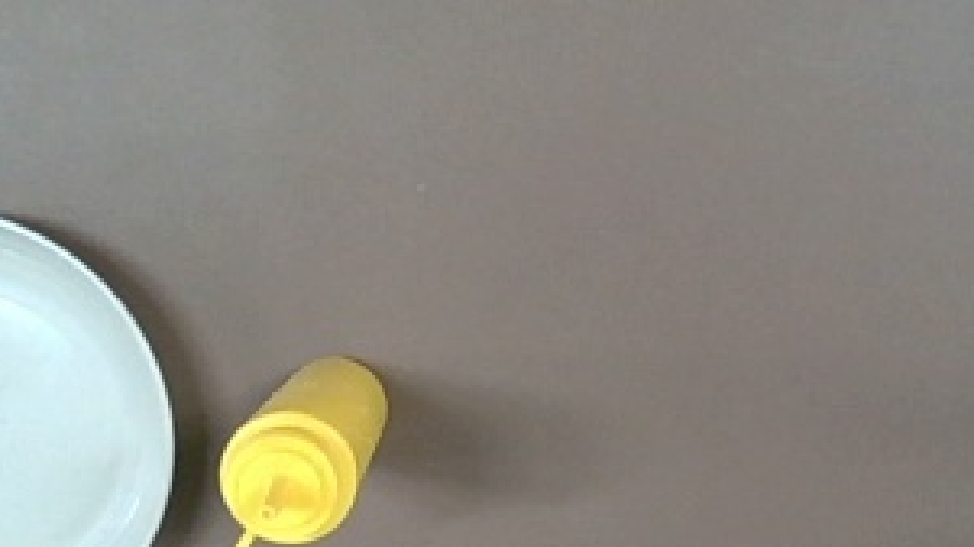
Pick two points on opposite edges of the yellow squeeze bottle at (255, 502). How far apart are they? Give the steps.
Physical size ≈ 3.6 cm
Edges: (220, 467), (295, 543)
Size in the image = √((295 - 220)² + (543 - 467)²) = 107 px
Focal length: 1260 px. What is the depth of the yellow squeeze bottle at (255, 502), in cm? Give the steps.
Depth = focal length × physical size / size in the image = 1260 × 3.6 / 107 = 42.4 cm
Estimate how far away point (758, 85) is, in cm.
54.3
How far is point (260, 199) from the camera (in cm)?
55.5
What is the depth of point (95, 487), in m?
0.57
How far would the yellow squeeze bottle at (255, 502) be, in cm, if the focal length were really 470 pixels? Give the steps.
Depth = focal length × physical size / size in the image = 470 × 3.6 / 107 = 15.8 cm
